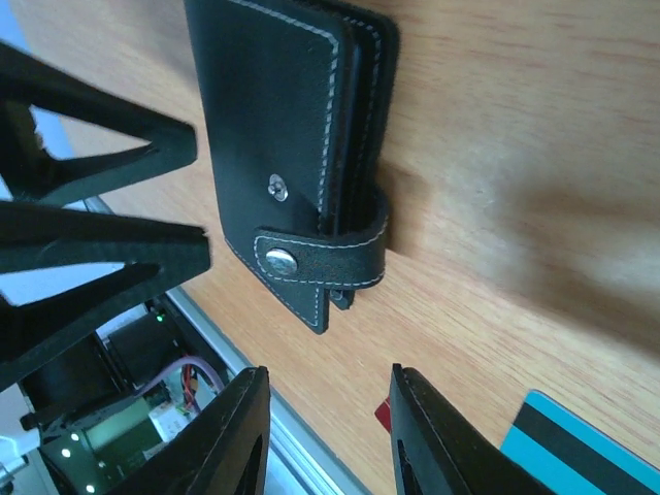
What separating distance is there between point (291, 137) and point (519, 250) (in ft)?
0.206

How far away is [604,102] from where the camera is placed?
0.220ft

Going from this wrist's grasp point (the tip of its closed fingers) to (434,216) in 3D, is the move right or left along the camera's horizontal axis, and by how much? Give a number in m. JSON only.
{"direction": "right", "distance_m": 0.028}

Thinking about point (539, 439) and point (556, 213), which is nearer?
point (556, 213)

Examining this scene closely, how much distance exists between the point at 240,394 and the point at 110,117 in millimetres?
114

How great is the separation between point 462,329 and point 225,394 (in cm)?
7.1

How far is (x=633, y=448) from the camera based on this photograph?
0.091 m

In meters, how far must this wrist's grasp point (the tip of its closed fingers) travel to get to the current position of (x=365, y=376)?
0.086

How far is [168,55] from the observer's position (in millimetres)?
184

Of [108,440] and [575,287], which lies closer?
[575,287]

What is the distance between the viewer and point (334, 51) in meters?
0.082

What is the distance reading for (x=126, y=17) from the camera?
0.202 m

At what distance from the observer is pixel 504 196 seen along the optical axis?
0.089 m

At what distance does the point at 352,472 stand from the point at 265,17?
0.842 ft

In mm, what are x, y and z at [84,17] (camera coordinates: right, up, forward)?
(-153, 143, 252)

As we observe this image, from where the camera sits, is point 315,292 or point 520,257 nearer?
point 520,257

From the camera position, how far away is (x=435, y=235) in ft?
0.358

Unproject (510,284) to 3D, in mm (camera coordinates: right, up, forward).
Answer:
(44, -10, 98)

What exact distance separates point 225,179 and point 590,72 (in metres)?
0.122

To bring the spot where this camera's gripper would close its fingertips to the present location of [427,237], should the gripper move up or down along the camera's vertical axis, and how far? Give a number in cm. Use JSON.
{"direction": "up", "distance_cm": 3.6}

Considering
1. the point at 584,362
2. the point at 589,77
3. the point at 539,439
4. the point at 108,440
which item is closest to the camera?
the point at 589,77

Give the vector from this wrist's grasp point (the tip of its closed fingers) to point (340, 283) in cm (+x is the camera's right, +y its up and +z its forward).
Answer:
(0.3, 2.3, 2.1)

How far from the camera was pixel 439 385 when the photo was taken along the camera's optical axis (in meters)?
0.137

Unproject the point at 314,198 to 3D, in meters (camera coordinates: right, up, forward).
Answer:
(-0.004, 0.013, 0.110)

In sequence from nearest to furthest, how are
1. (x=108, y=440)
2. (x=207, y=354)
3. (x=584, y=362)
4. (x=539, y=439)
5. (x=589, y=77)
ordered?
(x=589, y=77) < (x=584, y=362) < (x=539, y=439) < (x=207, y=354) < (x=108, y=440)

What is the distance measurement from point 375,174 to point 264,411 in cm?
6.7

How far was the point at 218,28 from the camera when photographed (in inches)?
4.43
